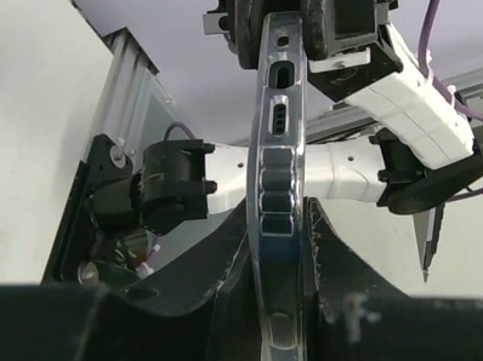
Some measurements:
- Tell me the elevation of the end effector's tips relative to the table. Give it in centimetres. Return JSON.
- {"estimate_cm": 31.6}
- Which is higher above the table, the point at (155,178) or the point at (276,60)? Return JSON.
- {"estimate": "point at (276,60)"}
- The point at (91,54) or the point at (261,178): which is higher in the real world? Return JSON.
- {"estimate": "point at (261,178)"}
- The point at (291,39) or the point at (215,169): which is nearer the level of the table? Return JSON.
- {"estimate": "point at (215,169)"}
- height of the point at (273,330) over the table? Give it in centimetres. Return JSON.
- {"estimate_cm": 31.8}
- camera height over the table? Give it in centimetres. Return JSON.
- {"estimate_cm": 35.9}
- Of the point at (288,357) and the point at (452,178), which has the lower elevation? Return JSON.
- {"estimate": "point at (288,357)"}
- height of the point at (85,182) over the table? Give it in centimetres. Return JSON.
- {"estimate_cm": 0.0}
